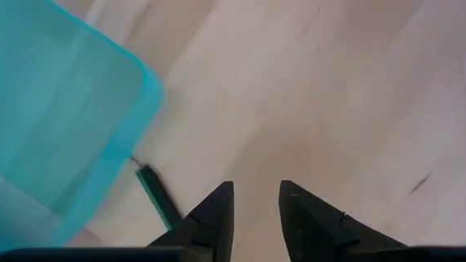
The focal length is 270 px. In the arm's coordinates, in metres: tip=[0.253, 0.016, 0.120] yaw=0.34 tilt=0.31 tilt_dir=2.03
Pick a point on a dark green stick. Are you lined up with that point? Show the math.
Dark green stick: at (155, 192)
Spot straight below the gripper: (248, 165)
Offset right in the picture ~ -0.086 m
Offset up in the picture ~ -0.025 m
Picture right, in the arm's axes = (cos(yaw), sin(yaw)) = (cos(0.34), sin(0.34)) = (0.943, 0.333)
Picture up, in the arm's axes = (-sin(yaw), cos(yaw)) = (-0.333, 0.943)
Move = offset right * picture right + offset up * picture up = -0.086 * (0.943, 0.333) + (-0.025) * (-0.333, 0.943) = (-0.073, -0.052) m
Goal = tip + move = (0.253, 0.016) + (-0.073, -0.052) = (0.180, -0.036) m
Length of the move = sqrt((-0.073)**2 + (-0.052)**2) = 0.090 m
Lined up (within 0.02 m)? 0.090 >= 0.02, so no
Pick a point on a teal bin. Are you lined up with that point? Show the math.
Teal bin: at (40, 123)
Spot straight below the gripper: (248, 165)
Offset right in the picture ~ -0.199 m
Offset up in the picture ~ 0.041 m
Picture right, in the arm's axes = (cos(yaw), sin(yaw)) = (cos(0.34), sin(0.34)) = (0.943, 0.333)
Picture up, in the arm's axes = (-sin(yaw), cos(yaw)) = (-0.333, 0.943)
Move = offset right * picture right + offset up * picture up = -0.199 * (0.943, 0.333) + 0.041 * (-0.333, 0.943) = (-0.201, -0.028) m
Goal = tip + move = (0.253, 0.016) + (-0.201, -0.028) = (0.052, -0.012) m
Length of the move = sqrt((-0.201)**2 + (-0.028)**2) = 0.203 m
Lined up (within 0.02 m)? 0.203 >= 0.02, so no
